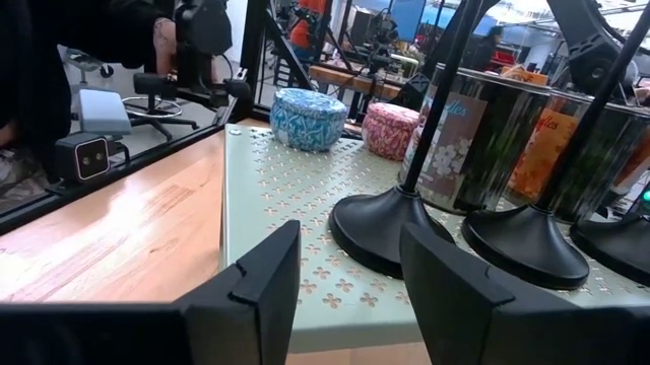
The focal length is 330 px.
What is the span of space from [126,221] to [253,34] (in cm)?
52.3

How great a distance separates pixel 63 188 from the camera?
0.390 metres

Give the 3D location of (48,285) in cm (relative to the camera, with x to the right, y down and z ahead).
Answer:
(-22.7, 8.3, 26.6)

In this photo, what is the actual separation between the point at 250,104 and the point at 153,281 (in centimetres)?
55.9

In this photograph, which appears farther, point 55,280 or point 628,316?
point 55,280

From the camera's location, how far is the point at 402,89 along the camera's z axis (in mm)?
706

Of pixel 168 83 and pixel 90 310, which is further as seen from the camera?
pixel 168 83

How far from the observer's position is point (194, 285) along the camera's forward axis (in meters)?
0.298

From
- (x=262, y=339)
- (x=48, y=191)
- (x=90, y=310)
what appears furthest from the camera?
(x=48, y=191)

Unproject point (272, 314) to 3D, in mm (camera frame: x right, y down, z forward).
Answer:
(-11, 28, 71)

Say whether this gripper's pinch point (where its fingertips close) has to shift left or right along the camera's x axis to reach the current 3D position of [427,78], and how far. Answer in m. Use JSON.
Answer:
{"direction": "right", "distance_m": 0.199}

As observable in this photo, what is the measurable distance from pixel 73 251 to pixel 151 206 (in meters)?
0.100

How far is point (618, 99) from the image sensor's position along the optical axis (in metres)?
0.416

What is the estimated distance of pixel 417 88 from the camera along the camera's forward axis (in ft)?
2.249

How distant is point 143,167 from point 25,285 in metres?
0.235

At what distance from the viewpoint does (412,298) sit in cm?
9.4

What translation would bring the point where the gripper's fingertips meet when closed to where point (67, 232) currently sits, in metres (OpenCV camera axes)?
(-0.268, 0.030, 0.216)

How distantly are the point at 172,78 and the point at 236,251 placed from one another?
1.308 ft

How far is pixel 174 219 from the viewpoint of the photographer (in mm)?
380

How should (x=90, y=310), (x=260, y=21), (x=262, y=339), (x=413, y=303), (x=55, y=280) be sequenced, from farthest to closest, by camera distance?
(x=260, y=21)
(x=55, y=280)
(x=413, y=303)
(x=262, y=339)
(x=90, y=310)

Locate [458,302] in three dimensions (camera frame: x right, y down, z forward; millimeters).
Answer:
(28, 25, 69)

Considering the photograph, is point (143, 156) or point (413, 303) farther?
point (143, 156)

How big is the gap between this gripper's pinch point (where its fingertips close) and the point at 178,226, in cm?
31.7

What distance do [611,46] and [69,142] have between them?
68.8 cm

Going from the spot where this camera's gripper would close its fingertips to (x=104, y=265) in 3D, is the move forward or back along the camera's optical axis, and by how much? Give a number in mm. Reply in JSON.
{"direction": "forward", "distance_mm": 185}

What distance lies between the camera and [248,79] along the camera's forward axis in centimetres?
75.5

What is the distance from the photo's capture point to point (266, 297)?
0.066m
